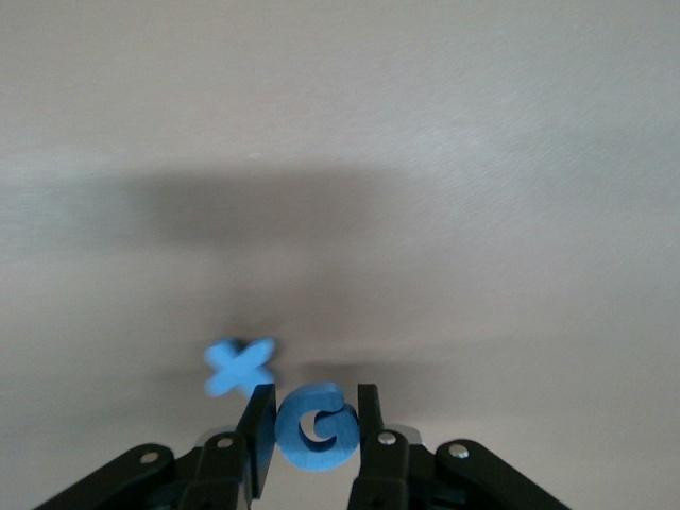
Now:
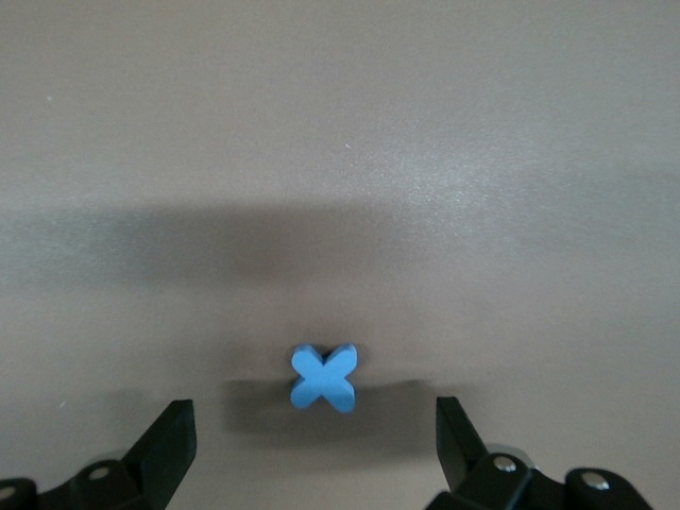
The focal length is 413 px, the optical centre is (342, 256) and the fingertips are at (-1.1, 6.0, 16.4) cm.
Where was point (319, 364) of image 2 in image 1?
[233, 357]
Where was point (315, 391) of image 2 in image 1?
[227, 382]
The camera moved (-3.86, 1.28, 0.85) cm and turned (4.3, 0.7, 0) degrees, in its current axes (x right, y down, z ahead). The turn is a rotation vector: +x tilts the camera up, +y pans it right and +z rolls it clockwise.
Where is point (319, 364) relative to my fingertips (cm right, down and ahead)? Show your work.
Match in image 1: (233, 357)
Lens distortion: small
Without the rotation = (233, 357) rotated by (-4.3, -0.7, 0) degrees = (225, 391)
Disparity in x = 225 - 319 = -94 px
Pixels from centre = 225 - 342 = -117 px
Depth = (focal length * move right - pixels from centre * move ahead) / disparity = (413 * (-3.86) - (-117) * 0.85) / (-94) = (-1594.18 - (-99.45)) / (-94) = -1494.73 / (-94) = 15.9 cm
Right of the camera = (x - centre x) * depth / focal length = (319 - 342) * 15.9 / 413 = -0.9 cm
Down from the camera = (y - centre y) * depth / focal length = (364 - 256) * 15.9 / 413 = 4.2 cm
From the fingertips = (right, down, depth) - fingertips = (-0.9, 4.2, 15.9) - (-1.1, 6.0, 16.4) = (0.2, -1.8, -0.5) cm
If I closed now, would that point be between the fingertips? no
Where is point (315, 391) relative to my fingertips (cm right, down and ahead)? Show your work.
Match in image 1: (227, 382)
Lens distortion: small
Without the rotation = (227, 382) rotated by (-4.3, -0.7, 0) degrees = (218, 417)
Disparity in x = 218 - 315 = -97 px
Pixels from centre = 218 - 342 = -124 px
Depth = (focal length * move right - pixels from centre * move ahead) / disparity = (413 * (-3.86) - (-124) * 0.85) / (-97) = (-1594.18 - (-105.4)) / (-97) = -1488.78 / (-97) = 15.3 cm
Right of the camera = (x - centre x) * depth / focal length = (315 - 342) * 15.3 / 413 = -1.0 cm
Down from the camera = (y - centre y) * depth / focal length = (391 - 256) * 15.3 / 413 = 5.0 cm
From the fingertips = (right, down, depth) - fingertips = (-1.0, 5.0, 15.3) - (-1.1, 6.0, 16.4) = (0.1, -1.0, -1.1) cm
If I closed now, would that point be between the fingertips? maybe
